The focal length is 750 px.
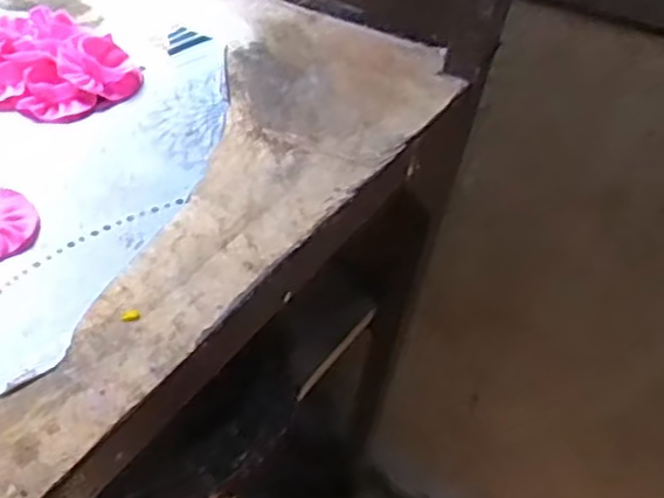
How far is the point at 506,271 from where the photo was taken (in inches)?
32.15

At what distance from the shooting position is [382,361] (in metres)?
0.98

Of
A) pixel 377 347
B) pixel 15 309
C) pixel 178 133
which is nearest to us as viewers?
pixel 15 309

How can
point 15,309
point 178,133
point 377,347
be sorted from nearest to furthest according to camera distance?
1. point 15,309
2. point 178,133
3. point 377,347

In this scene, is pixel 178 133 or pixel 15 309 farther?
pixel 178 133

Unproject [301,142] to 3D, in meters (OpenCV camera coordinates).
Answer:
(-0.027, -0.079, 0.582)

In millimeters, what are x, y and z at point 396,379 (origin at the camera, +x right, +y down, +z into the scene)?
(76, 168, 982)

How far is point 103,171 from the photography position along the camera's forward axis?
0.54m

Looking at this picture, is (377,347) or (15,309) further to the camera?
(377,347)

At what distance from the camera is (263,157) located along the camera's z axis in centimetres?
56.7

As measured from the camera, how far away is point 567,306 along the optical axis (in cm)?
80.6

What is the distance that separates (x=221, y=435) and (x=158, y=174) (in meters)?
0.26

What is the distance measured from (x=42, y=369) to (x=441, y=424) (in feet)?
2.19

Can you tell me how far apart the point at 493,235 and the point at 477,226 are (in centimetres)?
1.8

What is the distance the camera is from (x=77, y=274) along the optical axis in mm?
456

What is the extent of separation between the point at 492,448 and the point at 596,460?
12.7 cm

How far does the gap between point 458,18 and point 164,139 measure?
0.26 m

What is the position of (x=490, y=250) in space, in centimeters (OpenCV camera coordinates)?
(15.3, 0.5, 81.5)

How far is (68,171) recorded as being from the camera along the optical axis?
531 mm

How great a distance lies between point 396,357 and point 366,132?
16.91 inches

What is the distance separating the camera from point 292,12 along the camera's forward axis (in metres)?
0.74

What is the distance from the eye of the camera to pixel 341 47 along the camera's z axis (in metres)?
0.69
